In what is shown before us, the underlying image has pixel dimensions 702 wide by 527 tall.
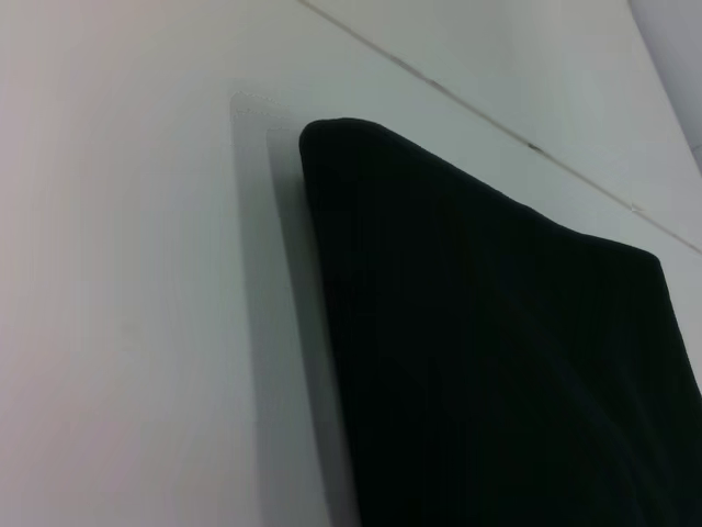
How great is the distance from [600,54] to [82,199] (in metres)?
0.584

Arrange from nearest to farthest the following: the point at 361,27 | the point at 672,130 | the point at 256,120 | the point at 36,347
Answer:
the point at 36,347, the point at 256,120, the point at 361,27, the point at 672,130

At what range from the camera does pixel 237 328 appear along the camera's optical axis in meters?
0.193

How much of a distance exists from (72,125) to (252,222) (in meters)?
0.060

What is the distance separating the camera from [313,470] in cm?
19.1

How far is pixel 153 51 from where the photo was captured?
215 millimetres

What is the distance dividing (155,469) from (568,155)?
0.382 metres

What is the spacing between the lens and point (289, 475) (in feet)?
0.605

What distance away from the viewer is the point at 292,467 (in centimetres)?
18.7

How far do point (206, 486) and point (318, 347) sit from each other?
62mm

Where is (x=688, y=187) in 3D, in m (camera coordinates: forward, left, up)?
(0.670, -0.342, 0.079)

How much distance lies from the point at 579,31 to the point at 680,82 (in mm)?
252

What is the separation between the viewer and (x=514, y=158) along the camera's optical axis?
39.4cm

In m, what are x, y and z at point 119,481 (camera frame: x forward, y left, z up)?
(0.151, 0.050, -0.048)

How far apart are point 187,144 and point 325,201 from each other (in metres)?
0.054

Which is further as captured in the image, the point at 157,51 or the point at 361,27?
the point at 361,27

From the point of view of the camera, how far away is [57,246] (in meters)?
0.163

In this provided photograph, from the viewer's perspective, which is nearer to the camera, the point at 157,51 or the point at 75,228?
the point at 75,228

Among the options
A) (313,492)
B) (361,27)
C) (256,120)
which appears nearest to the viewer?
(313,492)

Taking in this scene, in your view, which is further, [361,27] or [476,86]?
[476,86]

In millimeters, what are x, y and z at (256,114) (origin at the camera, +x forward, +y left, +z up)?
(239, 31, 54)

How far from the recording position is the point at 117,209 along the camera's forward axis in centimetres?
18.1

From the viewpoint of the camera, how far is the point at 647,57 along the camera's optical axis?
779 millimetres
